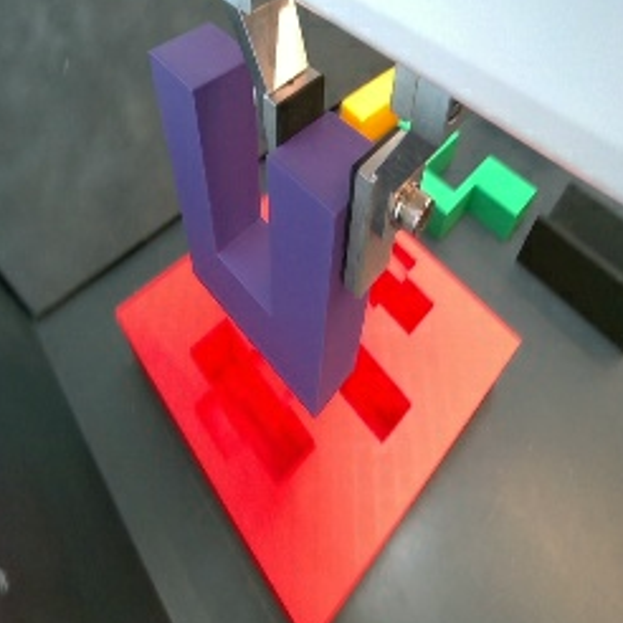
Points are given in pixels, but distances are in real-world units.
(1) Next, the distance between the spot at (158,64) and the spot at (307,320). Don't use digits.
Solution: four inches
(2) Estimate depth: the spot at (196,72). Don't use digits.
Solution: six inches
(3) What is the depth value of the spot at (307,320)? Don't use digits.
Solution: six inches
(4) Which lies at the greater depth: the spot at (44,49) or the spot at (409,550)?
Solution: the spot at (44,49)
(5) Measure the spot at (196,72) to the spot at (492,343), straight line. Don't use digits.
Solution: ten inches
